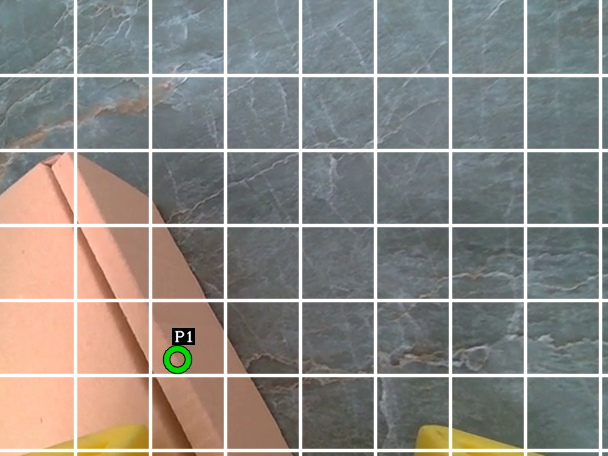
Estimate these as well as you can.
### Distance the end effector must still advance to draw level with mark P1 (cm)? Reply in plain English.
I'd say 1.1 cm.

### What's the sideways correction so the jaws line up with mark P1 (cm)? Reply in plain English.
Maybe 2.3 cm left.

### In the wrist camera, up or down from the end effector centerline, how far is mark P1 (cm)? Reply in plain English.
1.3 cm up relative to the gripper axis.

